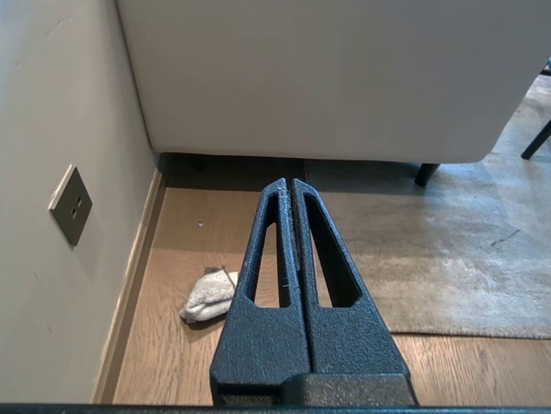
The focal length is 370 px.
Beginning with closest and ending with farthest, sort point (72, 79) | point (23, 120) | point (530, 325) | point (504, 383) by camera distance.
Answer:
point (23, 120) < point (72, 79) < point (504, 383) < point (530, 325)

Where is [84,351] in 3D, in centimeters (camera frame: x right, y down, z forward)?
(-30.6, 23.1, 58.0)

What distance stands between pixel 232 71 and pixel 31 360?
23.45 inches

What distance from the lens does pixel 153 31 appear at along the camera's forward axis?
69.0cm

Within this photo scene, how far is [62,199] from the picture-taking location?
0.48 meters

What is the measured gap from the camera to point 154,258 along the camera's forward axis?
882 millimetres

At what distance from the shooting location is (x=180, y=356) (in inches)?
29.09

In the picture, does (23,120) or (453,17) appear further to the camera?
(453,17)

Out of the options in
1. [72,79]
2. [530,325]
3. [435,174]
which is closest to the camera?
[72,79]

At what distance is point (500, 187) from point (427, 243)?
0.35 meters

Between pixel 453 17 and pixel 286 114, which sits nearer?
pixel 453 17

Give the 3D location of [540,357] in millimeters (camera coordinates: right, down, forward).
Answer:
(547, 312, 797)

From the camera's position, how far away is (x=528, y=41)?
72.8cm

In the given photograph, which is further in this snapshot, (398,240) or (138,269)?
(398,240)

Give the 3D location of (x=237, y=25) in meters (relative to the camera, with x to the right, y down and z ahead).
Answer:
(-0.071, -0.330, 0.685)

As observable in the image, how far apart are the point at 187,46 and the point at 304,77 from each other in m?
0.24

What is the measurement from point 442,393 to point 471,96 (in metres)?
0.60

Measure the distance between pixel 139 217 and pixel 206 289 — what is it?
0.24 meters

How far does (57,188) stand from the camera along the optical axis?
1.557 feet

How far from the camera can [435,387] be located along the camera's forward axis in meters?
0.74

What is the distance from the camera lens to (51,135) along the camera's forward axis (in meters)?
0.46

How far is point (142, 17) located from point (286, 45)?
0.27 meters

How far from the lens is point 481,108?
32.90 inches
